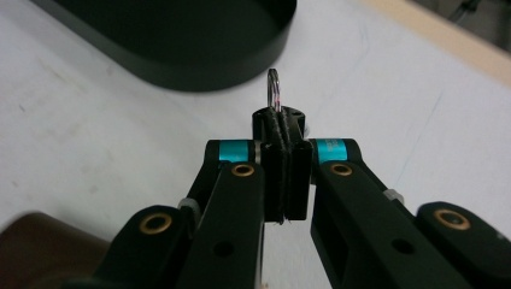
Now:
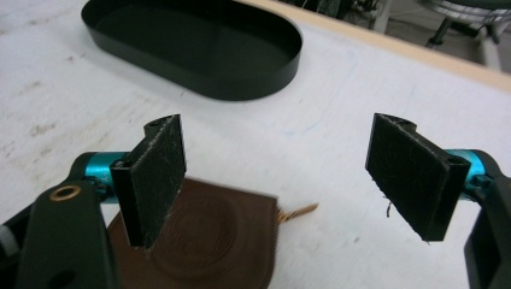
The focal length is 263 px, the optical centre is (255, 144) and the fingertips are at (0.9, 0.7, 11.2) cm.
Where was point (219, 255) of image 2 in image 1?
out of view
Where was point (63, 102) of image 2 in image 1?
out of view
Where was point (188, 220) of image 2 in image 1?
out of view
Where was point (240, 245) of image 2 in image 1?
out of view
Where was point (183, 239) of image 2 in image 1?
out of view
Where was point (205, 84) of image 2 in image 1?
[141, 66]
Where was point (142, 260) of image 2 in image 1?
out of view
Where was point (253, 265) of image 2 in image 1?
out of view
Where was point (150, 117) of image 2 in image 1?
[55, 106]
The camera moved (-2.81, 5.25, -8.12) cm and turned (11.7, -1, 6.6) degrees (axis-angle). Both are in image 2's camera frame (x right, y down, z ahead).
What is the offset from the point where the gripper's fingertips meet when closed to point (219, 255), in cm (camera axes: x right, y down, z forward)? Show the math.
Match in image 1: out of view, so can't triangulate
Depth ≈ 16.0 cm
Right of the camera = (x − centre x) × depth / focal length = (219 − 255) × 16.0 / 263 = -2.2 cm
Down from the camera = (y − centre y) × depth / focal length = (255 − 144) × 16.0 / 263 = 6.8 cm
Offset = (right, down, depth) − fingertips = (-2.2, 6.8, 16.0) − (0.9, 0.7, 11.2) = (-3.1, 6.1, 4.8) cm
If I closed now, would that point be between the fingertips? no
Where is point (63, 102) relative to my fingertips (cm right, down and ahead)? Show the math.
Match in image 1: out of view, so can't triangulate
Depth ≈ 26.9 cm
Right of the camera ≈ -19.8 cm
Down from the camera ≈ -4.3 cm
Offset = (right, down, depth) − fingertips = (-19.8, -4.3, 26.9) − (0.9, 0.7, 11.2) = (-20.7, -5.0, 15.7) cm
If I closed now, would that point be between the fingertips? no
